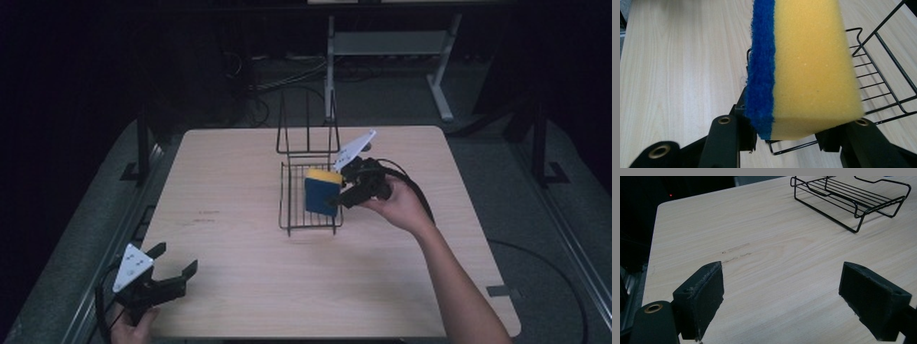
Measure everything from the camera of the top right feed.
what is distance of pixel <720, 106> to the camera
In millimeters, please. Maybe 240 mm.
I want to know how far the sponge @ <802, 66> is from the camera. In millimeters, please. I'd say 49 mm.
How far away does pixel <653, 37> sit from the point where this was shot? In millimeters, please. The camera is 294 mm from pixel <653, 37>.
